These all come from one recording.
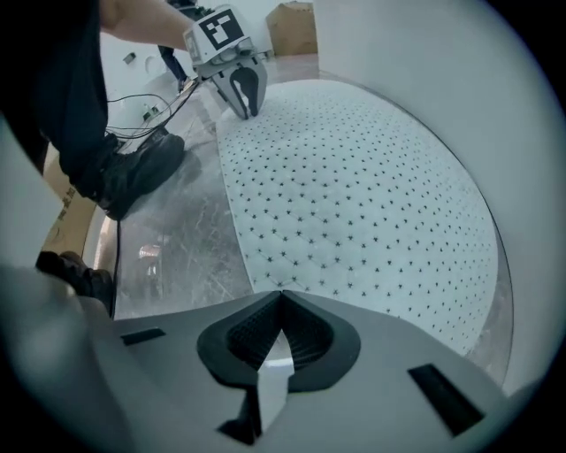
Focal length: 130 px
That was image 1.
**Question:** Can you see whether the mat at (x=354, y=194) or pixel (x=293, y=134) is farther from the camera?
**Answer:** pixel (x=293, y=134)

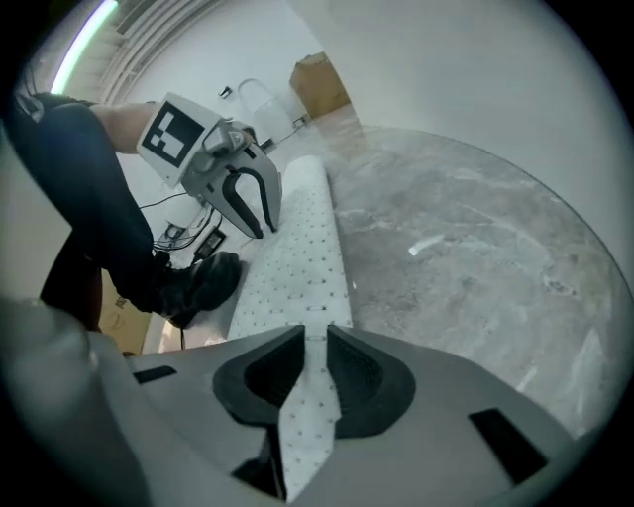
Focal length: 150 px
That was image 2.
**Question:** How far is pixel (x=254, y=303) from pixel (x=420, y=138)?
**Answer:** 44.3cm

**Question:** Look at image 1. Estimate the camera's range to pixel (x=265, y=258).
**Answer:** 11.9cm

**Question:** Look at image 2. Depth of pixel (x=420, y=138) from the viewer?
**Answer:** 23.9cm

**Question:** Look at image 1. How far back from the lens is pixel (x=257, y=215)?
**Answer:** 13.6cm

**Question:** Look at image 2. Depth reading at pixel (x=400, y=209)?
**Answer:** 17.1cm

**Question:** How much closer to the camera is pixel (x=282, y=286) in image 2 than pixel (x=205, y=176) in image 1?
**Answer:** 2.6cm

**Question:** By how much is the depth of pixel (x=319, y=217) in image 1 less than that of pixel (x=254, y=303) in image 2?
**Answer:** 3.5cm

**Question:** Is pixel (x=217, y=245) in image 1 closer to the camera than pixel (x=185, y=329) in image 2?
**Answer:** yes

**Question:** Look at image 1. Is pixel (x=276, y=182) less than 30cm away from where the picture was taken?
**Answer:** yes

